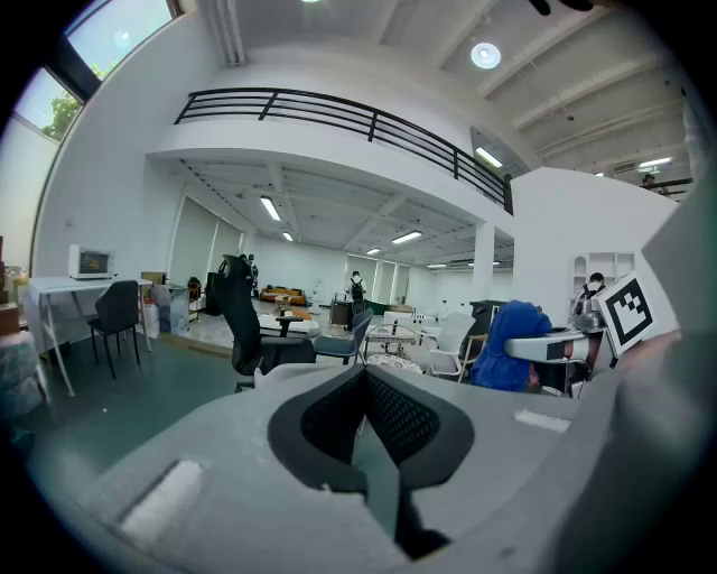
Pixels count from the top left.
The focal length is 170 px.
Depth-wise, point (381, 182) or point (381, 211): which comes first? point (381, 182)
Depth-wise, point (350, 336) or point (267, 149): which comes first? point (267, 149)
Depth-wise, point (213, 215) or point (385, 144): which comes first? point (385, 144)
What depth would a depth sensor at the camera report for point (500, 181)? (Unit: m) about 2.58 metres
